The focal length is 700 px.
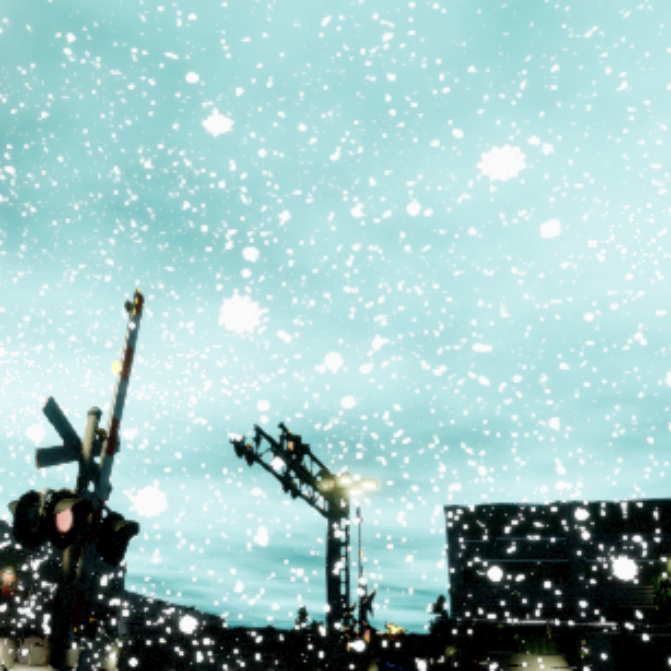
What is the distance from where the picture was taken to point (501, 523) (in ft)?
170

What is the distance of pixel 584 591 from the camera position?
4830cm

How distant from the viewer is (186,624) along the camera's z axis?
557 cm

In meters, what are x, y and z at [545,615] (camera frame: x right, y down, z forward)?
(13.66, 18.96, 48.41)

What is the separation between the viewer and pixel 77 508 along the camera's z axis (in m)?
8.64

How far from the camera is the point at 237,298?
2.61 m

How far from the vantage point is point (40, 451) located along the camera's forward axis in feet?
28.5

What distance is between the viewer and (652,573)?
4797cm

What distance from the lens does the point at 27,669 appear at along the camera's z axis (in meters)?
7.81

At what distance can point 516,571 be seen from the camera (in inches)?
1971

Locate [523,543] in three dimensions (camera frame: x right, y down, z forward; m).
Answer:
(12.85, 14.87, 50.96)

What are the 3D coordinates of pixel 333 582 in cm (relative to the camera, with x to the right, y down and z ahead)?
(-24, 892, 2492)
